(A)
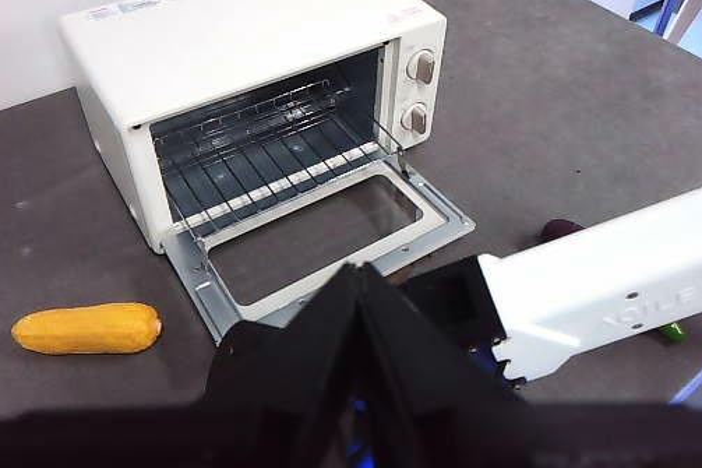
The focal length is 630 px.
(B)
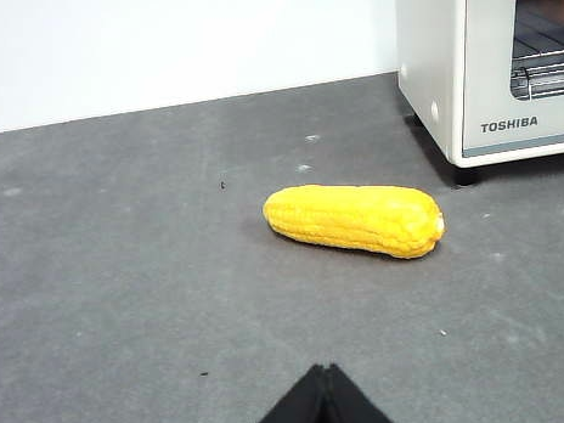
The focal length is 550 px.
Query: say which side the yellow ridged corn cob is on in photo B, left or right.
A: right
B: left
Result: A
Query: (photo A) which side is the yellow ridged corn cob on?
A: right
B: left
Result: B
